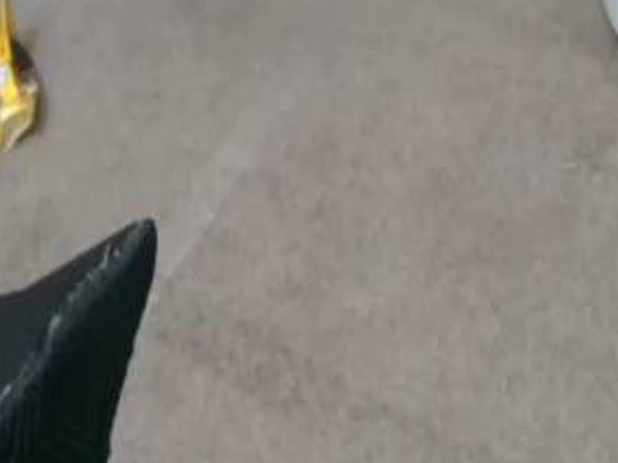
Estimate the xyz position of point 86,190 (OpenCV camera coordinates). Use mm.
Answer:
(-233, -32, 775)

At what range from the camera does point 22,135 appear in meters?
0.851

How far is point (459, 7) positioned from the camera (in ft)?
2.674

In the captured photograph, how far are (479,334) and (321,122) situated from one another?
27.0cm

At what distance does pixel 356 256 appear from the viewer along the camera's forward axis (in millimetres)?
644

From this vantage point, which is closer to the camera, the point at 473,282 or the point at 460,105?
the point at 473,282

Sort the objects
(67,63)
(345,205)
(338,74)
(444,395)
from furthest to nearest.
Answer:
1. (67,63)
2. (338,74)
3. (345,205)
4. (444,395)

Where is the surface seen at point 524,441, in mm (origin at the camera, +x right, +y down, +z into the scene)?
(159, 116, 507)

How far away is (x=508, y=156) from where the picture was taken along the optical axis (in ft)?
2.200

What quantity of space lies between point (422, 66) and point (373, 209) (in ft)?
0.562

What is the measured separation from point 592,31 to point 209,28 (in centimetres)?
45.4

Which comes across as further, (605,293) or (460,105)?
(460,105)

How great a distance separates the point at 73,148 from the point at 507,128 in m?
0.475

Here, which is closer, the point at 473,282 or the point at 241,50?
the point at 473,282

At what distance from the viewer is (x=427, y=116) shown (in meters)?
0.726

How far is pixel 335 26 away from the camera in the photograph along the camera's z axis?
0.843 m

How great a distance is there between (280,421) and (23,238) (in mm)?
347

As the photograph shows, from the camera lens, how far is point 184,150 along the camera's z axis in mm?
777

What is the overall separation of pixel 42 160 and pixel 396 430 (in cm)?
49.1

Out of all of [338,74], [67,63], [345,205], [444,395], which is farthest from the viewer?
[67,63]

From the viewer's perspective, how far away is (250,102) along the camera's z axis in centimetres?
79.9

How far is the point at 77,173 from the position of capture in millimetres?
793

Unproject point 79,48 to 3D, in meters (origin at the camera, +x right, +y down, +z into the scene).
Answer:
(-0.288, -0.174, 0.931)
